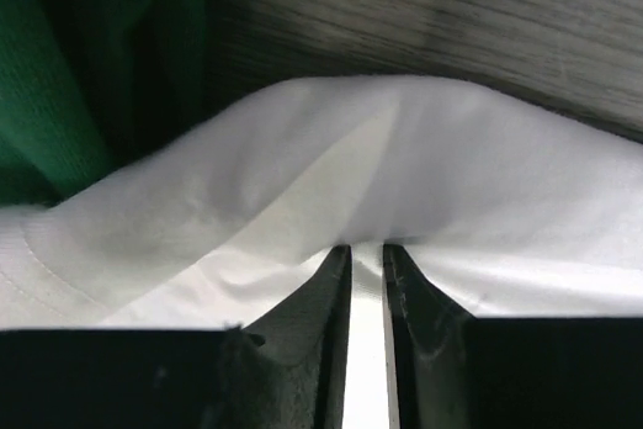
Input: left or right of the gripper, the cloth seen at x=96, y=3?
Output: left
